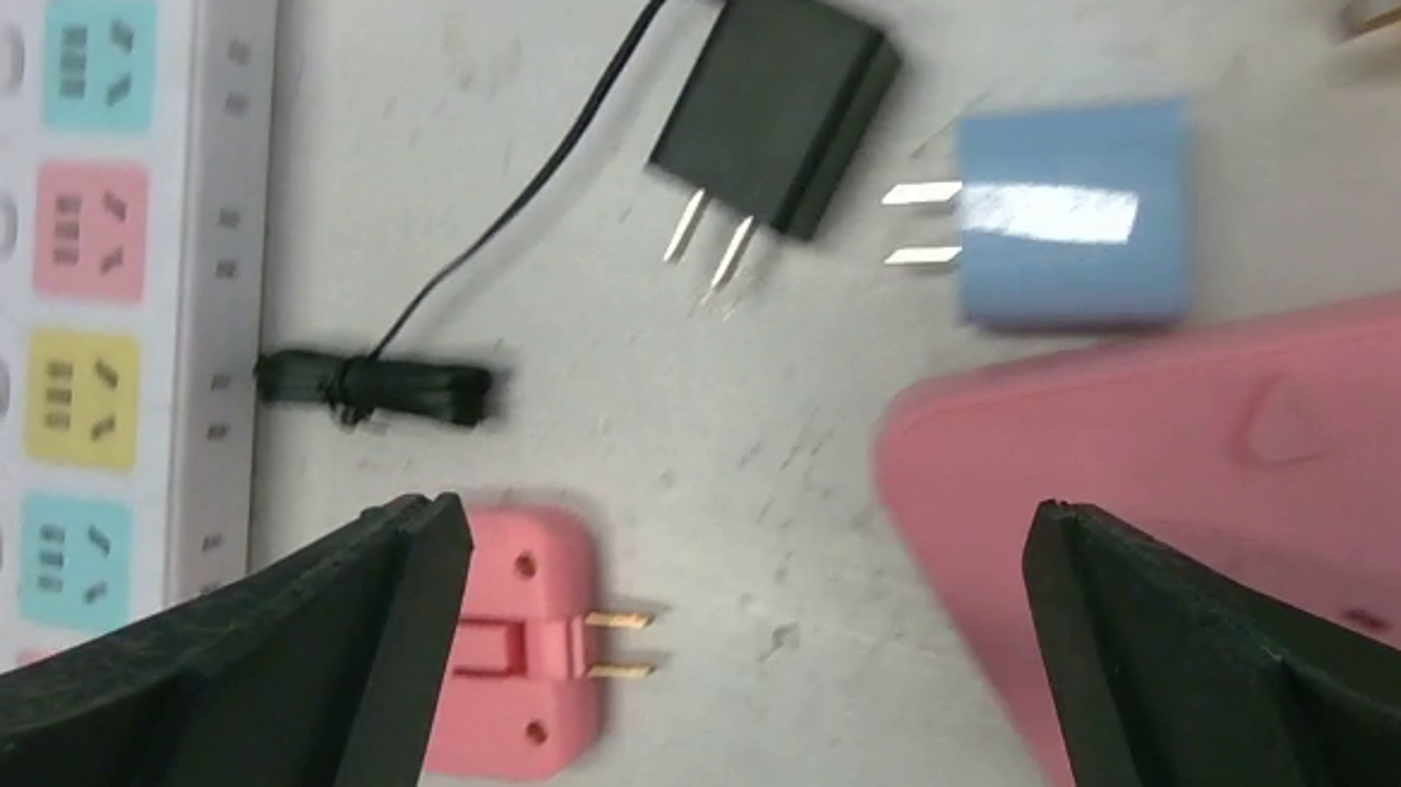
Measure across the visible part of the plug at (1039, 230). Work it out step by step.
Real size ≈ 4.1 cm
Edge pixels: (1031, 114), (1046, 329)
Apparent size = √((1046 - 1031)² + (329 - 114)²) = 216 px
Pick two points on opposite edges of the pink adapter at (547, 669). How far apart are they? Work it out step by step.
Real size ≈ 6.3 cm
Edge pixels: (528, 778), (574, 516)
Apparent size = √((574 - 528)² + (778 - 516)²) = 266 px
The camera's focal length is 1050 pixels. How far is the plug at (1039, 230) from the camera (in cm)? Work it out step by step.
Distance = focal length × real size / apparent size = 1050 × 4.1 / 216 = 19.9 cm
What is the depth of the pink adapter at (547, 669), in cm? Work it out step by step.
Distance = focal length × real size / apparent size = 1050 × 6.3 / 266 = 24.9 cm
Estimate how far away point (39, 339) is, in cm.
26.2
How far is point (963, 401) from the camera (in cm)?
18.8
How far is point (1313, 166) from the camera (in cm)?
20.7
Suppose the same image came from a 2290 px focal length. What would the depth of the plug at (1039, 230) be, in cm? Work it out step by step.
Distance = focal length × real size / apparent size = 2290 × 4.1 / 216 = 43.5 cm
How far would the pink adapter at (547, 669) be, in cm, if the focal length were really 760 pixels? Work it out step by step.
Distance = focal length × real size / apparent size = 760 × 6.3 / 266 = 18.0 cm
